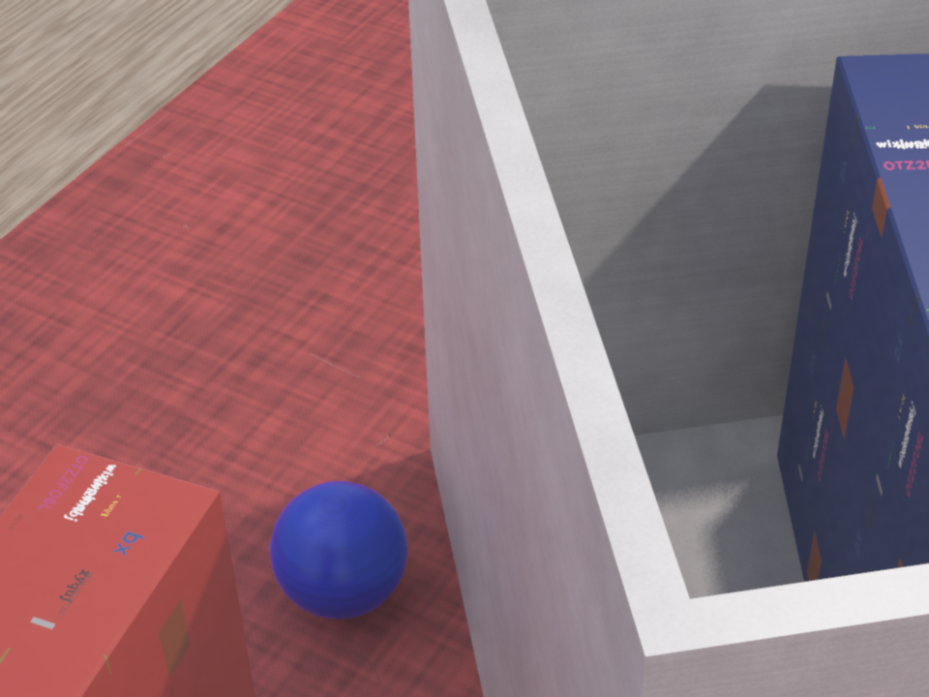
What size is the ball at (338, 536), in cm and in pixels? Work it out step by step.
Actual size ≈ 4.2 cm
Edges: (338, 481), (338, 619)
Size in pixels = 619 - 481 = 138 px
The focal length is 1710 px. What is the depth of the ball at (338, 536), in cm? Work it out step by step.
Distance = focal length × actual size / size in pixels = 1710 × 4.2 / 138 = 52.0 cm
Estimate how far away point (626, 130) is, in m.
0.504
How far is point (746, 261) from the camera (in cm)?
54.8
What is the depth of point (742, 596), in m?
0.264
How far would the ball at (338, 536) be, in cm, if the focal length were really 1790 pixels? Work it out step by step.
Distance = focal length × actual size / size in pixels = 1790 × 4.2 / 138 = 54.5 cm
